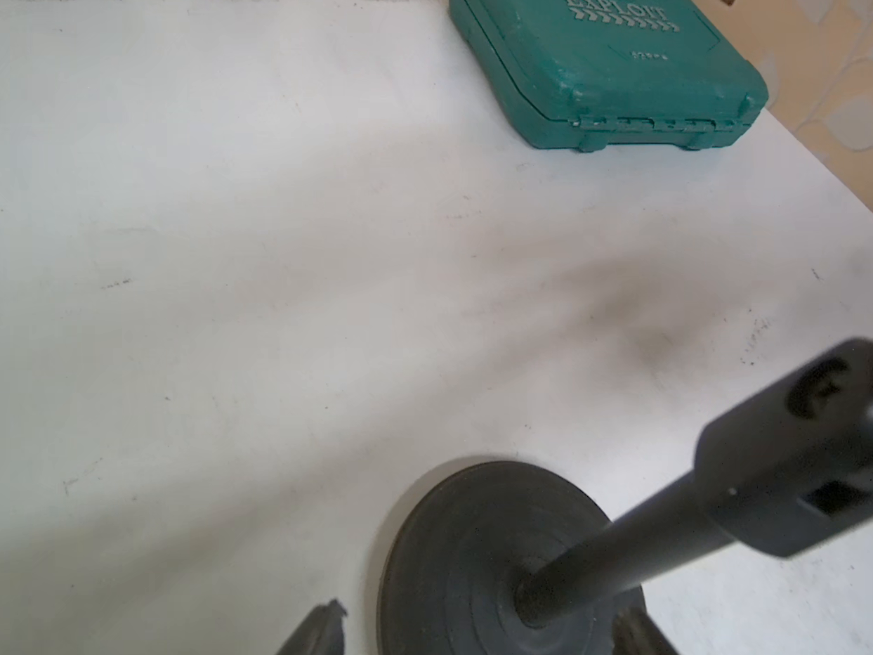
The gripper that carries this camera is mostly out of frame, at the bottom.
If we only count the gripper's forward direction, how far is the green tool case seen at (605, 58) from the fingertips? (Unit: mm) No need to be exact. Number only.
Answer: 339
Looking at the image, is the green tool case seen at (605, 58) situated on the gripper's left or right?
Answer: right
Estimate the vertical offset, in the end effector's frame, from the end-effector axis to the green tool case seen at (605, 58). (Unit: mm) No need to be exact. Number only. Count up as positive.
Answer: 120
